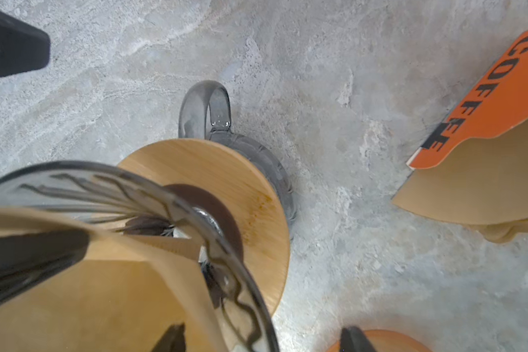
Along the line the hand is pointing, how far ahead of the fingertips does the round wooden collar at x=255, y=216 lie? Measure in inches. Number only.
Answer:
2.5
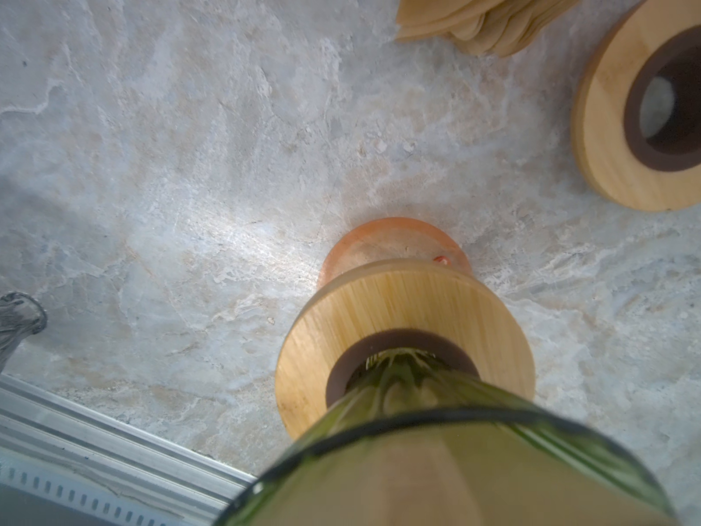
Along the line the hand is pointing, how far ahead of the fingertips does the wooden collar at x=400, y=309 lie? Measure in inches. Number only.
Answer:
0.9
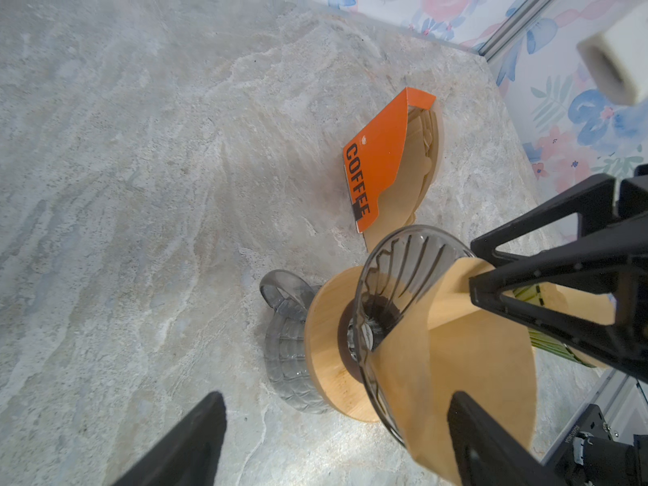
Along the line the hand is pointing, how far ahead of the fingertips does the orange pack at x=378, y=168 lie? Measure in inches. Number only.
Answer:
10.0
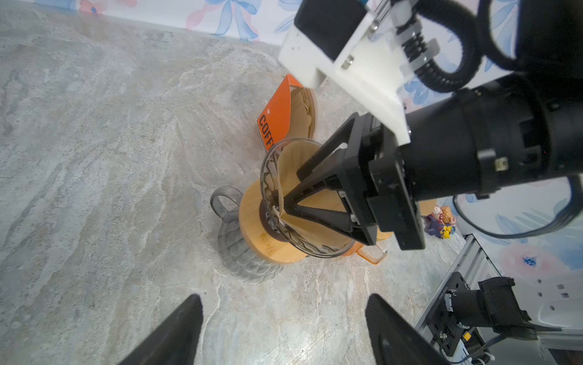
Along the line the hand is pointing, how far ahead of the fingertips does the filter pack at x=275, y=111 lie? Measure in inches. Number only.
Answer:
12.9
